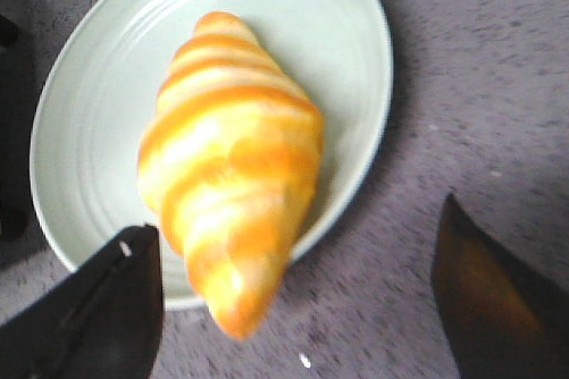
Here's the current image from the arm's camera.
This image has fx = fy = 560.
Operator: What distance is the plate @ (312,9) from the robot's fingertips? Report lengths in cm. Number only.
Robot: 18.5
